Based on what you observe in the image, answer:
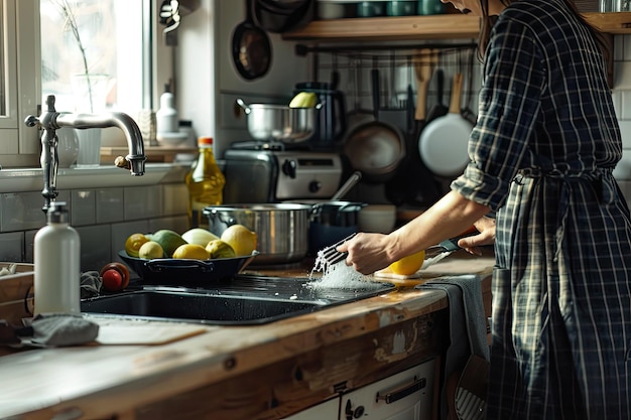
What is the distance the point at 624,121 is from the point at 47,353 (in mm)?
2140

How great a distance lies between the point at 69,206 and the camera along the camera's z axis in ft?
7.87

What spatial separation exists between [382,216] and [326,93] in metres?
0.50

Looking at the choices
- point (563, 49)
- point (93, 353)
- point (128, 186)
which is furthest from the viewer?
point (128, 186)

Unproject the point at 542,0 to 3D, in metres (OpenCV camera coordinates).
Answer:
(0.43, -0.40, 1.88)

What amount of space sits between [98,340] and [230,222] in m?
0.99

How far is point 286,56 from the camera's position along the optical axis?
3.42m

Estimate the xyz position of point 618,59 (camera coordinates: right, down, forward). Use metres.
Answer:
(0.94, -0.46, 3.05)

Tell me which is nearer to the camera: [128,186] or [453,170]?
[128,186]

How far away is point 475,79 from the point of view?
3.39 metres

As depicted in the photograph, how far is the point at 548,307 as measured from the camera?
1.88m

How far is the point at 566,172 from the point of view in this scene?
6.15 ft

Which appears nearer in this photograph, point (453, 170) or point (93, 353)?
point (93, 353)

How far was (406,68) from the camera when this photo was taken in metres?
3.46

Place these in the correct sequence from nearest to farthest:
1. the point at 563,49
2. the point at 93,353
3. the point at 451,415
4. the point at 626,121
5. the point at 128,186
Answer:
the point at 93,353
the point at 563,49
the point at 451,415
the point at 128,186
the point at 626,121

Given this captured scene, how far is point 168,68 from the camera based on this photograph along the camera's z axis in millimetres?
3012

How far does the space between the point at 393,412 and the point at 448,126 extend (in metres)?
1.48

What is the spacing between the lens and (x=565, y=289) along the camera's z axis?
1.86 meters

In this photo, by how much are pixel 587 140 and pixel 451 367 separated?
629mm

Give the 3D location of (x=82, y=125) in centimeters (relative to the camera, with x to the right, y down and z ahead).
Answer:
(-50, -18, 210)

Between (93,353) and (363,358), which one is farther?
(363,358)

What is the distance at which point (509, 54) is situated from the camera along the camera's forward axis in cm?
180

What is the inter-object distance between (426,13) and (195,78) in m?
0.78
